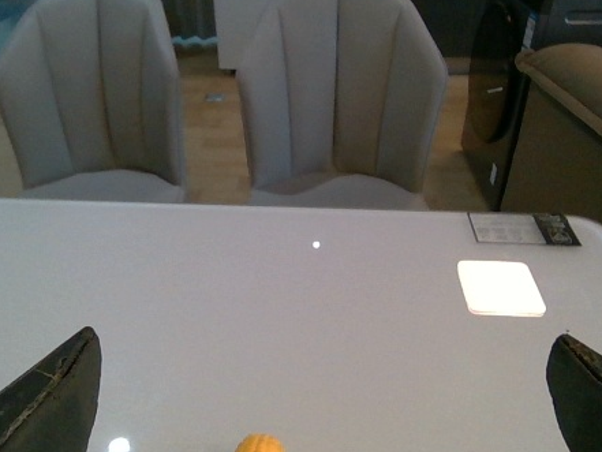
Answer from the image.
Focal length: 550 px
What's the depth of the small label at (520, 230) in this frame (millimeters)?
approx. 770mm
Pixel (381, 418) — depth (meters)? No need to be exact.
approx. 0.50m
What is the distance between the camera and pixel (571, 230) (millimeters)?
approx. 774mm
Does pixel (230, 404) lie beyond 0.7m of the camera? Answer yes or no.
no
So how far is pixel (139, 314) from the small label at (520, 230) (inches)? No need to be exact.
approx. 21in
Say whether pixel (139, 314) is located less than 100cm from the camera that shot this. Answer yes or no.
yes
